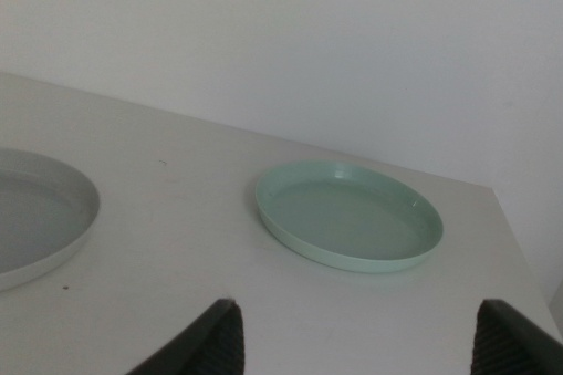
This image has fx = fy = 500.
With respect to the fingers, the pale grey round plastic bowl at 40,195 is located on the left.
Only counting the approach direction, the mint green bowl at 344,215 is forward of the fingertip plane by 37.2cm.
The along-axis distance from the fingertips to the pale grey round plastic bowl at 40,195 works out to 29.1cm.
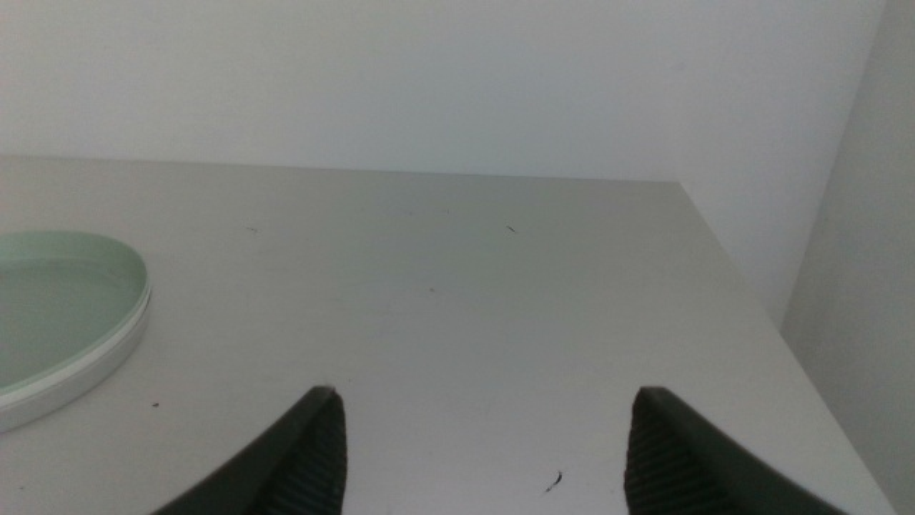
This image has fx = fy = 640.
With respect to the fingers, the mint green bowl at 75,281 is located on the left.
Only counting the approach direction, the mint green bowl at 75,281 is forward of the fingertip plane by 31.1cm.
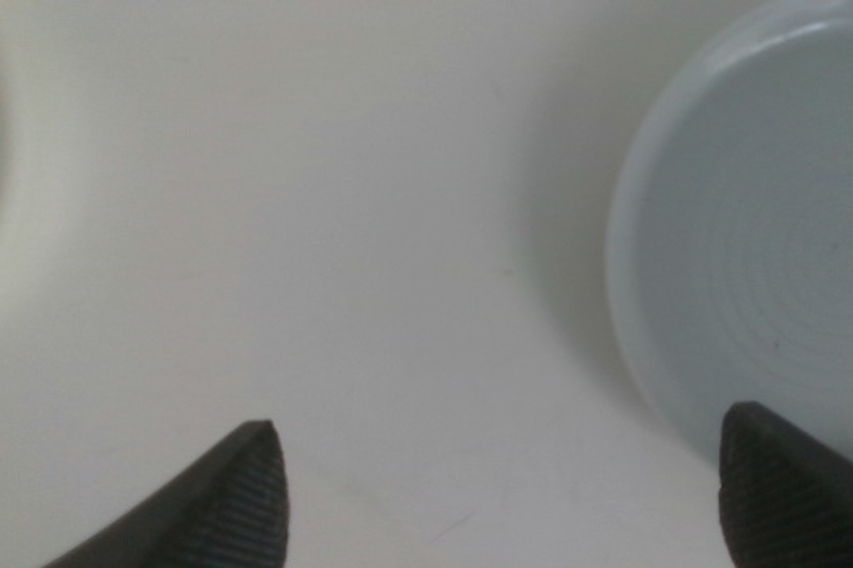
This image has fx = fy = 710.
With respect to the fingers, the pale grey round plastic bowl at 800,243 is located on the right.
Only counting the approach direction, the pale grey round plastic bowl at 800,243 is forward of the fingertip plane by 13.9cm.
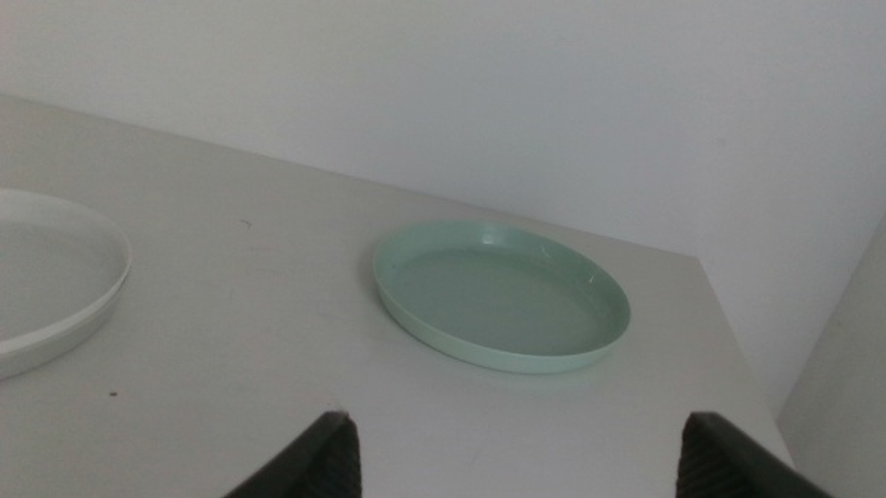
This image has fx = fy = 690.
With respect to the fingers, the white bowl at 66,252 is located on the left.
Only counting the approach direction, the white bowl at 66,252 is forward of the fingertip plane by 30.7cm.
